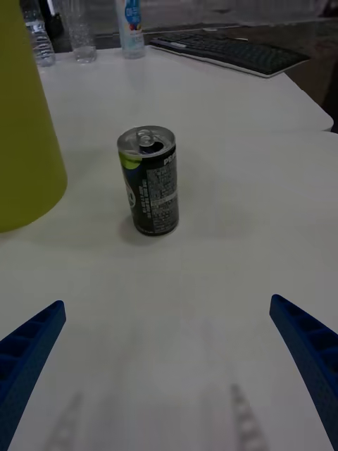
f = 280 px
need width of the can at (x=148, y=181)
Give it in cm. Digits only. 4.9
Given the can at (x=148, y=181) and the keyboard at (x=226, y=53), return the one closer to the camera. can
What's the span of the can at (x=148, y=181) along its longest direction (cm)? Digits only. 11.1
